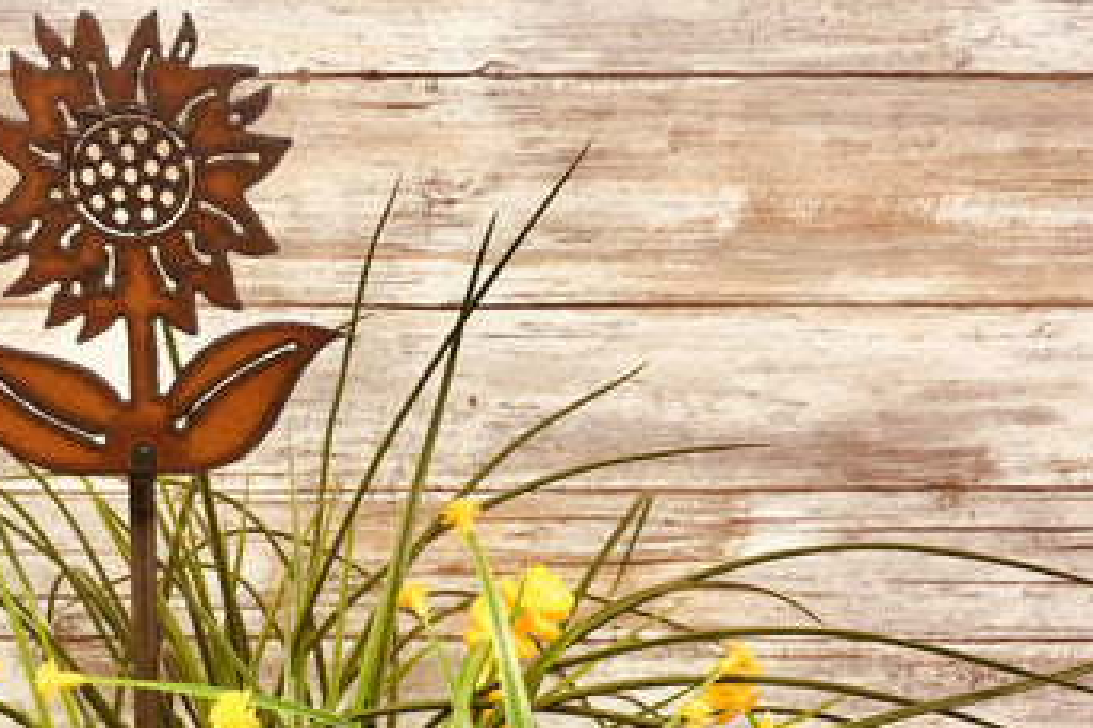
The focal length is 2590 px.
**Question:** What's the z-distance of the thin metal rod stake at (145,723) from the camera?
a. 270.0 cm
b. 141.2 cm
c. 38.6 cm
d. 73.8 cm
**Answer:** d

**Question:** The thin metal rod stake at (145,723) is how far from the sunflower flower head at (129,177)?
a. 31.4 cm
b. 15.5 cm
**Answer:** b

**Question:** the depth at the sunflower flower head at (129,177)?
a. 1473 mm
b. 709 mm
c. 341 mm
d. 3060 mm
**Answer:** b

